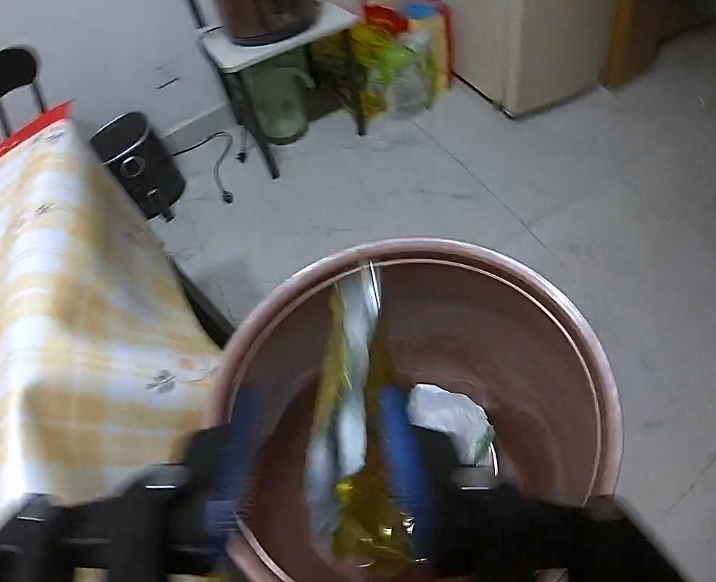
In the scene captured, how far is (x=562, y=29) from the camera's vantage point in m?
1.097

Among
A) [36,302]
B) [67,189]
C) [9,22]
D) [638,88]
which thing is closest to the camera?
[36,302]

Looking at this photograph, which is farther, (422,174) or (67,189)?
(422,174)

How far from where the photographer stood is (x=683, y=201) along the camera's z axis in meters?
1.107

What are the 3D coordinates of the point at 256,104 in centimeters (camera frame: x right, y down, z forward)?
(-30.0, -56.7, 125.1)

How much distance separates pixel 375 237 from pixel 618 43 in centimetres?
116.1

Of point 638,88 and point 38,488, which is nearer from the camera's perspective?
point 38,488

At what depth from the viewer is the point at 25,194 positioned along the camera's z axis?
343mm

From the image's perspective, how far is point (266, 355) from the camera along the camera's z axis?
294 mm

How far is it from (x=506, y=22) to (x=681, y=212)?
0.769 metres

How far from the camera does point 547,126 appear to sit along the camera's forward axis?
1.323 m

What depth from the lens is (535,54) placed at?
1.142 m

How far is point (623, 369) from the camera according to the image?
0.896 meters

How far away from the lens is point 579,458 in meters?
0.246

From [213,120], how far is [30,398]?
4.802 feet

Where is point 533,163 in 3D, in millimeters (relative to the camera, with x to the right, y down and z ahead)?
(541, -380, 1247)

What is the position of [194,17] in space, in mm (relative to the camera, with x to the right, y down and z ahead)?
(-499, -866, 1149)

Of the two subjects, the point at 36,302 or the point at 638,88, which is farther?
the point at 638,88

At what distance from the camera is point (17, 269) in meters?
0.272

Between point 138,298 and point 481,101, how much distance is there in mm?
1396

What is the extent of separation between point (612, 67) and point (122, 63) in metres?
1.706

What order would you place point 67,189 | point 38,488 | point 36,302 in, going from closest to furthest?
point 38,488
point 36,302
point 67,189

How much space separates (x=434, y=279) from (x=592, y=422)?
0.148 m
